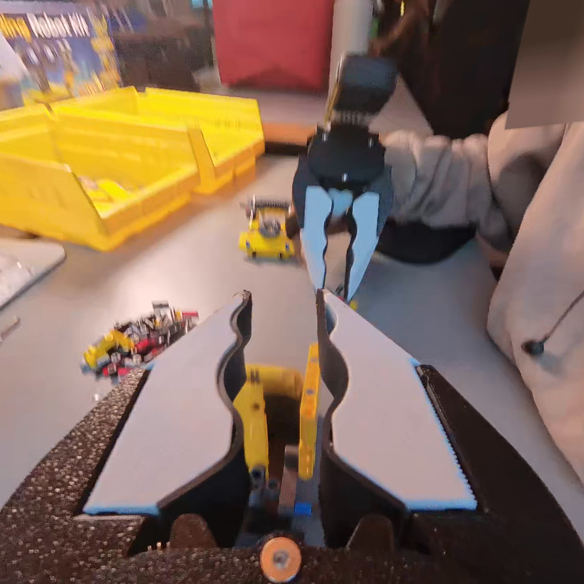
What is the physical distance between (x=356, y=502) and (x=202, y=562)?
3.3 cm

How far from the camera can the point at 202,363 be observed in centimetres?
9.5

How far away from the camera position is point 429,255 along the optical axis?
0.454m

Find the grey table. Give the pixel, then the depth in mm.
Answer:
(4, 437), 240 mm

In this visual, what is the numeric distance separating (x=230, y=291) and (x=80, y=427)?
32.5 centimetres

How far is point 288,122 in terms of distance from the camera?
782 mm

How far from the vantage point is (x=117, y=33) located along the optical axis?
1092mm

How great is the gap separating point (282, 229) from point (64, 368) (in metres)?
0.285

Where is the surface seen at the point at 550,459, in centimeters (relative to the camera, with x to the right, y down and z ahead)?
(18.3, 12.0, 24.1)

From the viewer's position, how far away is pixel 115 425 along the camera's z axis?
0.075 metres

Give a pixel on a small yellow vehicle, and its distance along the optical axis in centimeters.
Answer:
[266, 235], 44.8 centimeters

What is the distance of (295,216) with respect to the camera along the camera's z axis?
1.238ft

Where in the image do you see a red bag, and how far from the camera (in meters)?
[276, 9], 1.000 meters

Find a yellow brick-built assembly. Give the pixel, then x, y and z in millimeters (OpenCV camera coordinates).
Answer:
(255,414), at (-23, 77, 214)

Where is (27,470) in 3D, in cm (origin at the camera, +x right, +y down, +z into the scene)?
(-17.4, 11.8, 22.1)

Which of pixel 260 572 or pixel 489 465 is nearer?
pixel 260 572

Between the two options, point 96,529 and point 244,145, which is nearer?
point 96,529

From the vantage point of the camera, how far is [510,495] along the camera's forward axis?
61 mm

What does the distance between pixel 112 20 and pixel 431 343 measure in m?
0.868

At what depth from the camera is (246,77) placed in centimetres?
109.0

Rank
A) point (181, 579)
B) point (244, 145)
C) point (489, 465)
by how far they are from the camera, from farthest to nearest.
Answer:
point (244, 145) > point (489, 465) > point (181, 579)
